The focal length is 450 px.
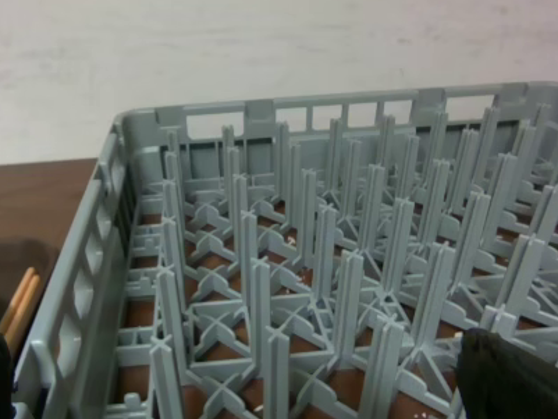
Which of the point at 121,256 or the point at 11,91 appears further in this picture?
the point at 11,91

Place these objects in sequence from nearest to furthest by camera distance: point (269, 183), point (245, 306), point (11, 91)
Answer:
point (245, 306) → point (269, 183) → point (11, 91)

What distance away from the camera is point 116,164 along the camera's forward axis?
38.3cm

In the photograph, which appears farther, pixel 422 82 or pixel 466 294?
pixel 422 82

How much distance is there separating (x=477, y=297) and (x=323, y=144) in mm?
211

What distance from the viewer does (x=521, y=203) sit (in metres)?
0.474

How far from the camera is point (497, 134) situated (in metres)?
0.518

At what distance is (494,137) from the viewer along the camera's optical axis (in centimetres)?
51.8

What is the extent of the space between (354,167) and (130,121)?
228mm

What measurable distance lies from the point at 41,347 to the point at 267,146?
33.7 cm

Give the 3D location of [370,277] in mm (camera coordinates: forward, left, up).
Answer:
(373, -72, -54)

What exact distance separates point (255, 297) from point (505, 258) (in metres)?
0.248

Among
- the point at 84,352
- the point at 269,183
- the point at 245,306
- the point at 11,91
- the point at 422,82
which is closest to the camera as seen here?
the point at 84,352

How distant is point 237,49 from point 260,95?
6.5 cm

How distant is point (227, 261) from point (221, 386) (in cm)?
13.7

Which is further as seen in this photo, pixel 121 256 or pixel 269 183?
pixel 269 183

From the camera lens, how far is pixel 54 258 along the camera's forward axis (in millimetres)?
394

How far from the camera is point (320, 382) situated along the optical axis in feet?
0.867

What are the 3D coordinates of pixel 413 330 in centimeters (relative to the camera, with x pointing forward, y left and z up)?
(30.4, -8.6, -7.8)

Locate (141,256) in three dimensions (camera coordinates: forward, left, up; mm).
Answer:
(386, 121, -42)

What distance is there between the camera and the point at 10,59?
50.6 cm

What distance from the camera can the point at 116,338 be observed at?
0.965 ft

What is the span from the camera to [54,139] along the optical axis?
56.2 cm
